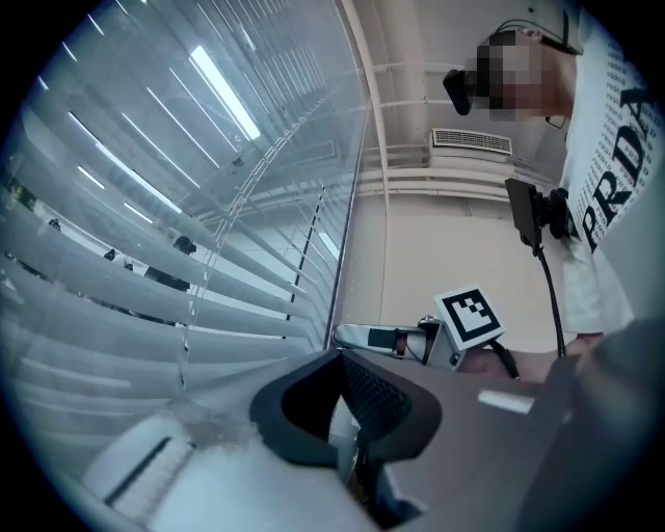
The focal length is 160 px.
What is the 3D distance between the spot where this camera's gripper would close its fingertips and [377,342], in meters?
0.065

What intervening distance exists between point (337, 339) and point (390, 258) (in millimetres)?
1533

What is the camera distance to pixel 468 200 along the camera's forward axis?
1658mm

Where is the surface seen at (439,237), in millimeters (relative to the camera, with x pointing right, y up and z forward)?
(1140, 343, 1550)

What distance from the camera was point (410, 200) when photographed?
6.068ft

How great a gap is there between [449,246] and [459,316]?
5.771ft

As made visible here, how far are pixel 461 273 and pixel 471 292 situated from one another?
5.355 feet

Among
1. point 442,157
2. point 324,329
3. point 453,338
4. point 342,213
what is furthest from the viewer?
point 442,157

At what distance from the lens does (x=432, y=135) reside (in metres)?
1.113

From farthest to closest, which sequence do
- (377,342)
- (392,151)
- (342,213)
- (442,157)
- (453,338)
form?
(392,151), (442,157), (342,213), (377,342), (453,338)

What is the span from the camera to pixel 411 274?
4.817 ft

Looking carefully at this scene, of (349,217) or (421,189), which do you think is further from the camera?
(421,189)

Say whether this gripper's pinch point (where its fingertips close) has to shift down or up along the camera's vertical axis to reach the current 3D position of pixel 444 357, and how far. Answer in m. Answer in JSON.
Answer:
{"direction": "down", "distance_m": 0.033}

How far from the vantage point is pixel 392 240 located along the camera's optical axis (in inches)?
65.84

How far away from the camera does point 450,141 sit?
1.061 metres

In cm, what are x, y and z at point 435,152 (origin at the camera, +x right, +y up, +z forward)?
(99.1, 116.0, 119.8)

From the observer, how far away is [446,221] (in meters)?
1.603

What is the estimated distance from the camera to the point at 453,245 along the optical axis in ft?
4.817

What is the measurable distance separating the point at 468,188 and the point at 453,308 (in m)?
1.928

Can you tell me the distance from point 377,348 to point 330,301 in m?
0.084

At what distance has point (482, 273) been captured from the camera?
126.5 centimetres

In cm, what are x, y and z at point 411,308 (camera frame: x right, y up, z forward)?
(69.9, -37.0, 134.9)

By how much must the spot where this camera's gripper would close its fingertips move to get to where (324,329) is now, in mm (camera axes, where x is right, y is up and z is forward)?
(-23, -26, 84)

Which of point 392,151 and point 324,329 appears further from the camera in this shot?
point 392,151

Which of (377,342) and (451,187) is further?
(451,187)

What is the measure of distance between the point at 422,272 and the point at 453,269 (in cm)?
33.8
